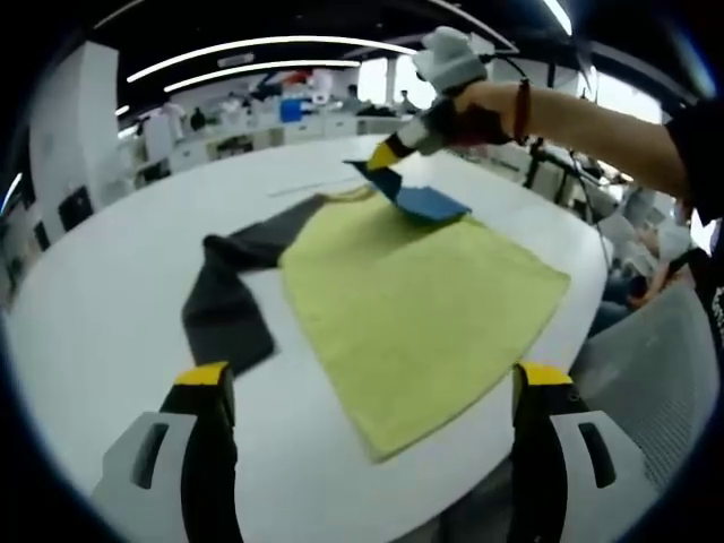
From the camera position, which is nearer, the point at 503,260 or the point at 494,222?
the point at 503,260

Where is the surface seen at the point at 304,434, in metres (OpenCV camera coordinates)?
(-0.049, 0.124, 0.141)

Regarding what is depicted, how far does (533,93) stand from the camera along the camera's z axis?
0.137 m

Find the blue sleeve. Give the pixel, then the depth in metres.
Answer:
(416,198), 0.455 metres

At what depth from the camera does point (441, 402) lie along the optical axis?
165mm

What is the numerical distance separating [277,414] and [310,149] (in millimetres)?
916

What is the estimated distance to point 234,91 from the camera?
3.991 metres

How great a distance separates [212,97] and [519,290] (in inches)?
266.14

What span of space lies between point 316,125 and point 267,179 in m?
1.917

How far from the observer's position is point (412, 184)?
55.6cm

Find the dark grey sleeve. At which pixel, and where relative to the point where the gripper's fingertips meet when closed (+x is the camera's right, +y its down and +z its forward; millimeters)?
(232,296), offset (-153, -17, 111)

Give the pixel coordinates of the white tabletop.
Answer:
[102,317]

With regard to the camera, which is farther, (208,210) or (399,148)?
(208,210)

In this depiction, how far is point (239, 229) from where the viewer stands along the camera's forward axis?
14.58 inches

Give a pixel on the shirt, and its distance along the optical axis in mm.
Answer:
(424,300), 255 mm

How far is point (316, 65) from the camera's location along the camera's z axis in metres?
4.477

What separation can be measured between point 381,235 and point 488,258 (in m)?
0.162

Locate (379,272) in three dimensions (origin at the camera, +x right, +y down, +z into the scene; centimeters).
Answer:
(1.0, 0.6, 29.0)

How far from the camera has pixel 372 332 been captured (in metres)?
0.222

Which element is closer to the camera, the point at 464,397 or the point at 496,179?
the point at 464,397

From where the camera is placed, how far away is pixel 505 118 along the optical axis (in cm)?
17.1
